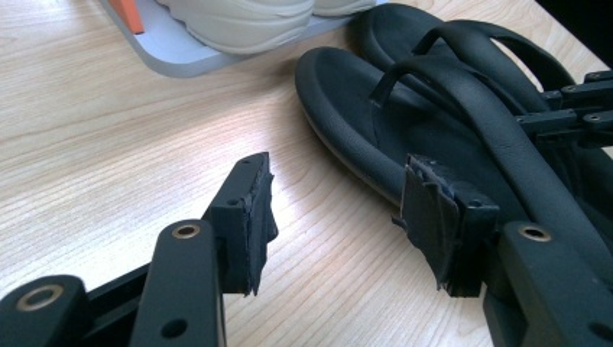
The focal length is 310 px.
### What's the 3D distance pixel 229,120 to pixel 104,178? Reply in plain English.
Between pixel 229,120 and pixel 104,178, the distance is 74 mm.

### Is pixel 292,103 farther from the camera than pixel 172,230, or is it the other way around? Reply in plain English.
Of pixel 292,103 and pixel 172,230, the camera is farther from pixel 292,103.

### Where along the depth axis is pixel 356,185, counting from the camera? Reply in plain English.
The camera is separated from pixel 356,185 by 202 mm.

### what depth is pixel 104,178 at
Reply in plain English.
The image puts pixel 104,178 at a depth of 154 mm.

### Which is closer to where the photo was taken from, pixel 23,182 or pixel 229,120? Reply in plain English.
Checking pixel 23,182 against pixel 229,120, the one with less depth is pixel 23,182.

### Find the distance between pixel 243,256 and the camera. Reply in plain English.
The camera sees pixel 243,256 at a depth of 76 mm.

